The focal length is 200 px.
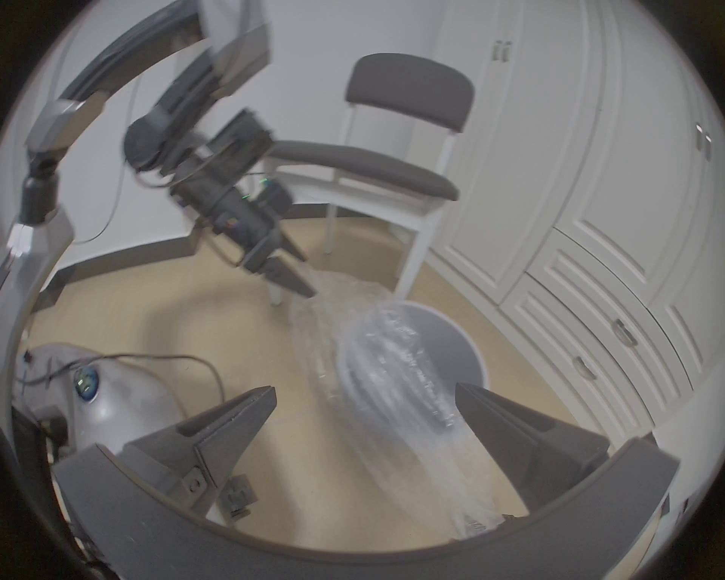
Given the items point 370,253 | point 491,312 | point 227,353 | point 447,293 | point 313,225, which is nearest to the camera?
point 227,353

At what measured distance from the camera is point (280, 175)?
0.334m

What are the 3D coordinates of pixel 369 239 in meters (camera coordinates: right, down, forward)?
(0.042, -0.285, 1.064)

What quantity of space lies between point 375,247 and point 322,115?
2.379 feet

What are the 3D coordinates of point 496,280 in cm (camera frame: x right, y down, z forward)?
(52.8, -4.0, 67.6)

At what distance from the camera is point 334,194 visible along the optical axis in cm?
32.7

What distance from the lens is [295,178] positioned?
1.069ft

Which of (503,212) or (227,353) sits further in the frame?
(503,212)

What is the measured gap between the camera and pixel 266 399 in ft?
0.274

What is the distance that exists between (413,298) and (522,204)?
0.530m

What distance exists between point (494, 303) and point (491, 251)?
0.692ft

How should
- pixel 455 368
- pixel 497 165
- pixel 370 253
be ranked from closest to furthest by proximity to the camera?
pixel 455 368, pixel 497 165, pixel 370 253

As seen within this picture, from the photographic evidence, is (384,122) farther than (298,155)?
Yes

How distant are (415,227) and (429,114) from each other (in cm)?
44.1

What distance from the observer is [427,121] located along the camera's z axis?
0.471 metres

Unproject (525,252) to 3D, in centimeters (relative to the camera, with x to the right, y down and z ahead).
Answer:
(56.9, -13.6, 55.6)

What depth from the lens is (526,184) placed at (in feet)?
1.612

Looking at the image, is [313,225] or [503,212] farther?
[313,225]

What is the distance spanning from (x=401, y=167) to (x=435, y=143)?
0.751 m

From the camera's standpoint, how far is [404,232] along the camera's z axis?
3.583ft

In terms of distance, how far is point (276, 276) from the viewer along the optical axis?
0.221m

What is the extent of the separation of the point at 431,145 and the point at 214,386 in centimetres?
120.6

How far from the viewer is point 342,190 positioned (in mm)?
321
